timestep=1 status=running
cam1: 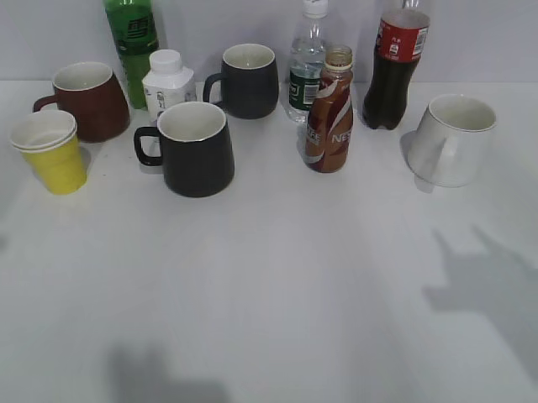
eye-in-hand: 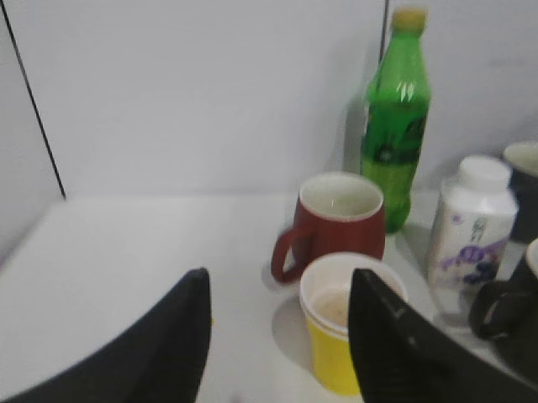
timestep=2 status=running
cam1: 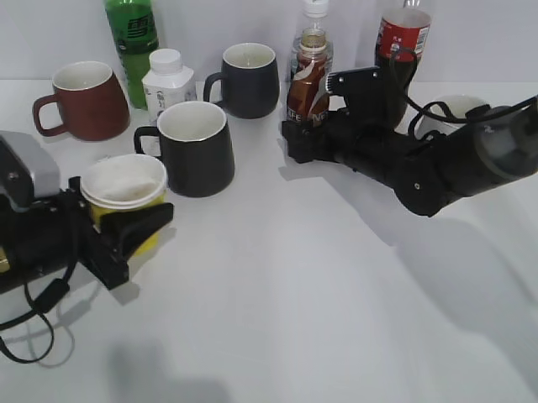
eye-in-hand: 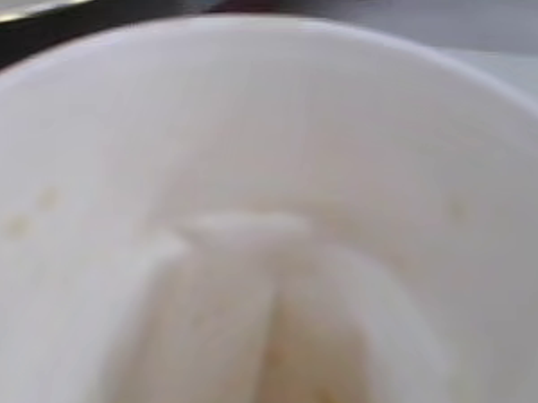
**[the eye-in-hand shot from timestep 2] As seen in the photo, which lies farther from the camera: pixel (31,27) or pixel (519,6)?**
pixel (519,6)

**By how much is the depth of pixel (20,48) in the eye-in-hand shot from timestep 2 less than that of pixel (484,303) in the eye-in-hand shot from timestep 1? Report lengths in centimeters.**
16.5

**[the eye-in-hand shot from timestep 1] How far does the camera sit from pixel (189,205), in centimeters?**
55.4

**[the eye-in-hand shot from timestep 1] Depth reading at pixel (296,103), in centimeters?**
51.6

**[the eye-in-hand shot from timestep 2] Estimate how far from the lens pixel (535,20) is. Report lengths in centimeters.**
32.5

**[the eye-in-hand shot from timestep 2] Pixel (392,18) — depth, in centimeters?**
32.7

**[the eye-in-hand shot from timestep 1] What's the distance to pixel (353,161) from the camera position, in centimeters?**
55.8

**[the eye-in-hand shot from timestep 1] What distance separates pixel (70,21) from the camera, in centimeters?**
47.7

